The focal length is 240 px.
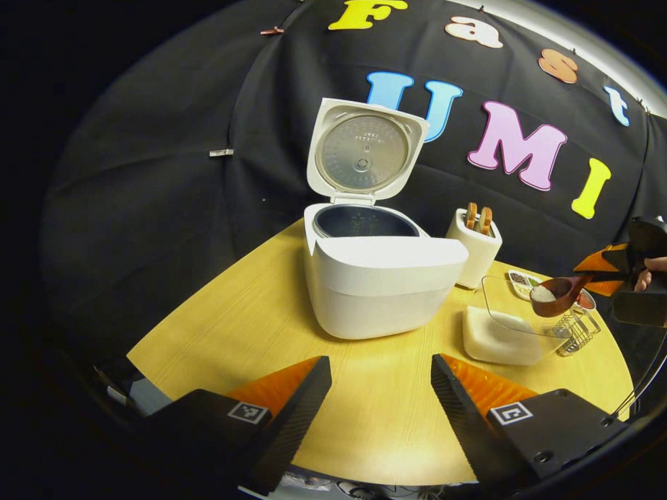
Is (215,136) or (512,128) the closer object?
(512,128)

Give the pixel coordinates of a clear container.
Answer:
(517, 315)

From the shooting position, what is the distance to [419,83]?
1.778 ft

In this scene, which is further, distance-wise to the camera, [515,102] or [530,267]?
[530,267]

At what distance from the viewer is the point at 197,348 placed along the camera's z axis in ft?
0.98

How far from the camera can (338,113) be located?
37.1 centimetres

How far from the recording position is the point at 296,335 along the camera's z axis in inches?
14.23

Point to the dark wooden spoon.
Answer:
(559, 294)

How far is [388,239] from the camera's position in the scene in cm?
29.1

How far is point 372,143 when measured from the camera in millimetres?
430

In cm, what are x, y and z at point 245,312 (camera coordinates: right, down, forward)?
(-16.8, 12.7, 39.4)

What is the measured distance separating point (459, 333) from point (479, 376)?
1.139 ft

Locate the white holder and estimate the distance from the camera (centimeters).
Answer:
(476, 247), 44.7 centimeters

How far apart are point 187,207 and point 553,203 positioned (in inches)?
52.58

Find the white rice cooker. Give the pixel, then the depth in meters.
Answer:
(377,279), 0.262 meters

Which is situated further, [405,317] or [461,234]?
[461,234]

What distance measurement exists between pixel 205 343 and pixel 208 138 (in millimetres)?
754

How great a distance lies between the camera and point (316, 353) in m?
0.33

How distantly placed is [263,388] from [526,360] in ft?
1.47

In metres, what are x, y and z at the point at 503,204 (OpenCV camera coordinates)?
(0.579, -0.189, 0.628)

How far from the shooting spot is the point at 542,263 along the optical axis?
64.0 cm
